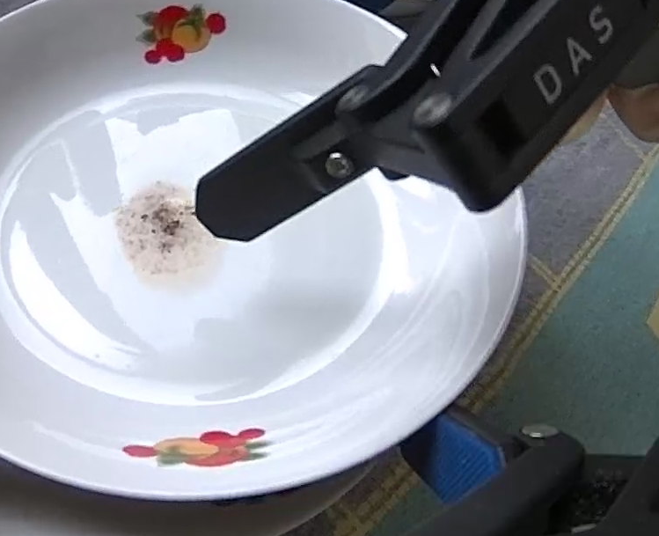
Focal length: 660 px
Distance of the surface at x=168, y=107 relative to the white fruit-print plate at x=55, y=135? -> 0.037 m
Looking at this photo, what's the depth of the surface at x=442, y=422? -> 0.120 m
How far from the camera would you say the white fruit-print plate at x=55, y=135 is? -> 0.181 m
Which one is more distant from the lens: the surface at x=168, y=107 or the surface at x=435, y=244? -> the surface at x=168, y=107
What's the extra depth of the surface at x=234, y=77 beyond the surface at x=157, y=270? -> 0.037 m
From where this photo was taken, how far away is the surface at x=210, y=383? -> 0.155 m
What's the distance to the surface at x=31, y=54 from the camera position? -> 0.172 m
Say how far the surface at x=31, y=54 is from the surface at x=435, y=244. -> 0.128 m
